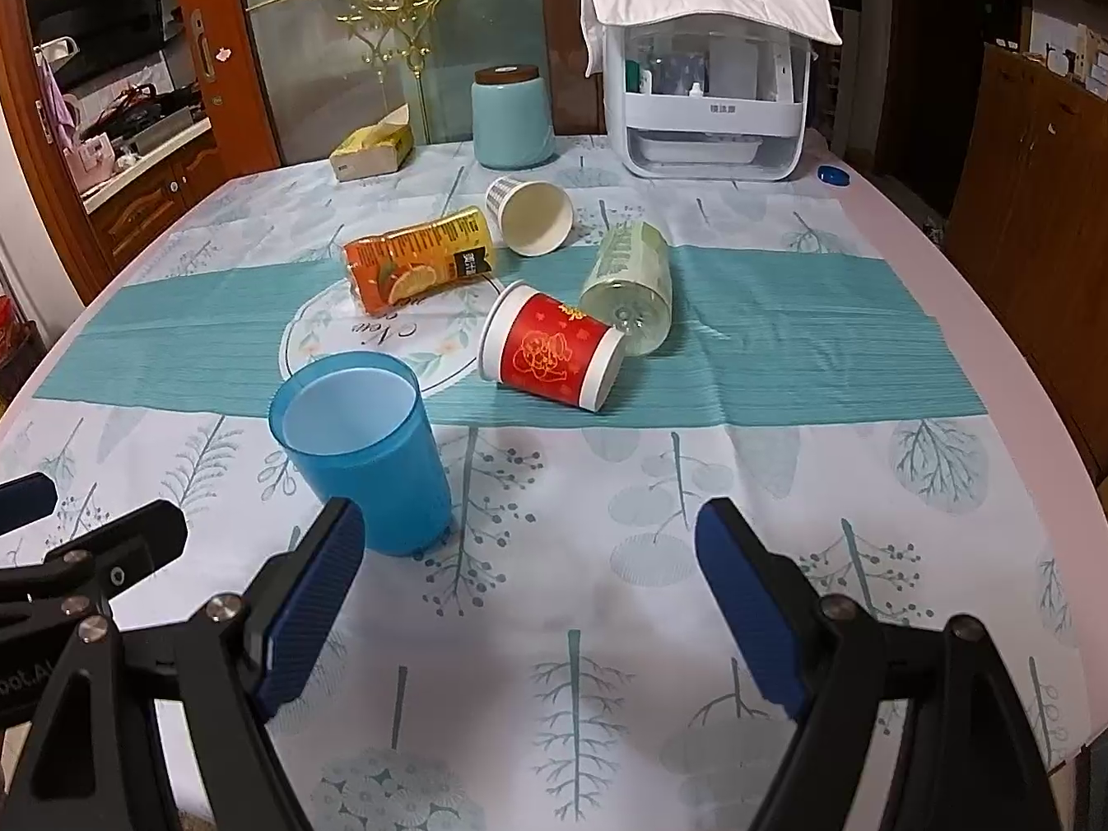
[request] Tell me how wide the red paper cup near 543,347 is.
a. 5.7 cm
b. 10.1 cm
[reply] a
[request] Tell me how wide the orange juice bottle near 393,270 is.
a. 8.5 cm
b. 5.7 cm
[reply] b
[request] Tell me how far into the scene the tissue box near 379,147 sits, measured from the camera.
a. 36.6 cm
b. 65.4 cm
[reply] b
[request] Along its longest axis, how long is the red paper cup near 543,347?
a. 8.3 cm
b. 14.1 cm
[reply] a
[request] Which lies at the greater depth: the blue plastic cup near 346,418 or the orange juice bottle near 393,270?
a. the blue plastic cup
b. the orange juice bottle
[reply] b
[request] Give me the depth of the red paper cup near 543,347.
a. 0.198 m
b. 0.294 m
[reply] b
